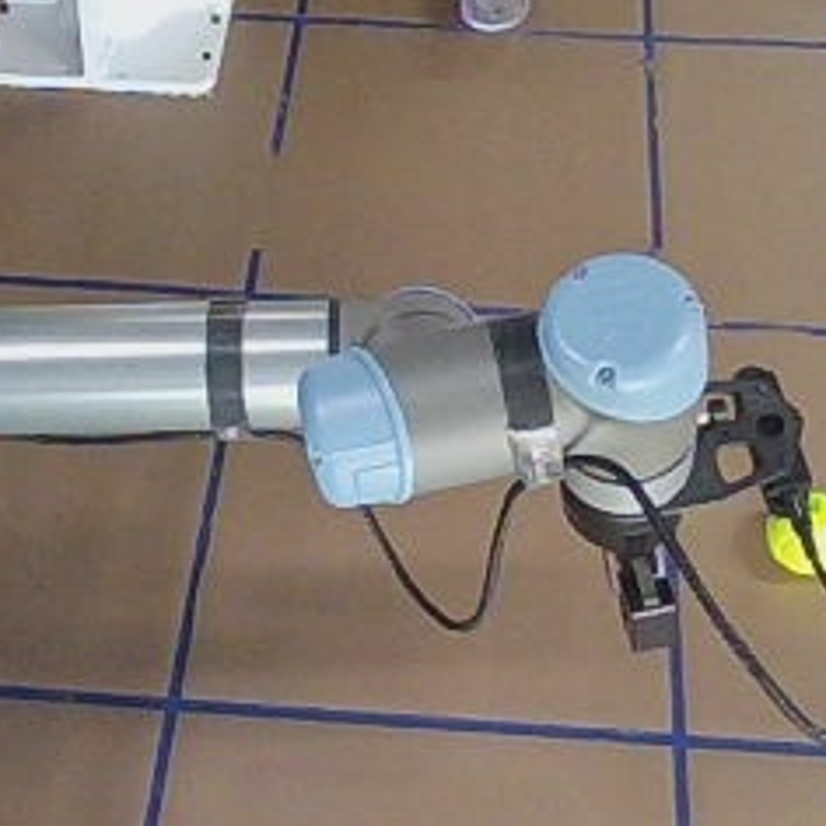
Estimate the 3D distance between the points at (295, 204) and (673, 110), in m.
0.42
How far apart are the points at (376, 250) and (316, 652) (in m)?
0.42
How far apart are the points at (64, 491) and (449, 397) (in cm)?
63.0
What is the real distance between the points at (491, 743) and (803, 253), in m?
0.59
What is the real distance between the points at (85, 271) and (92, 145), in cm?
16.9
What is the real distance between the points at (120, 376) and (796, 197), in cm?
83.7
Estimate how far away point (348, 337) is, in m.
0.72
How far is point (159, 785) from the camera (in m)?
0.98
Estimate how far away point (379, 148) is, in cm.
136.4
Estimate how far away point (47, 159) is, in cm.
135.7
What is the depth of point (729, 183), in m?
1.33
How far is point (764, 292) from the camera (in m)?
1.26
